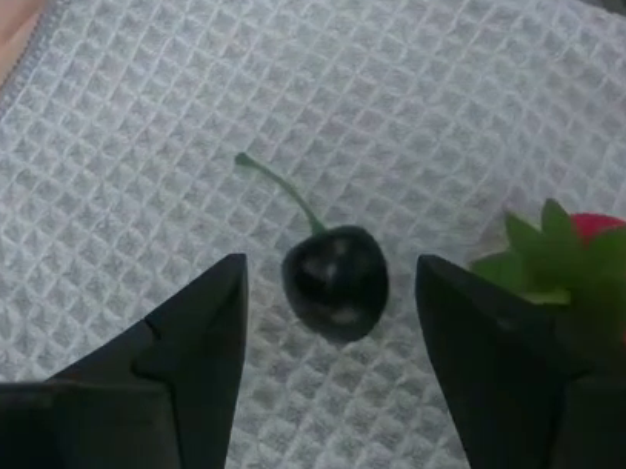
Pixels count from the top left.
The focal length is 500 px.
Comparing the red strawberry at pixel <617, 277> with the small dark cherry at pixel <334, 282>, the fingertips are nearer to the small dark cherry.
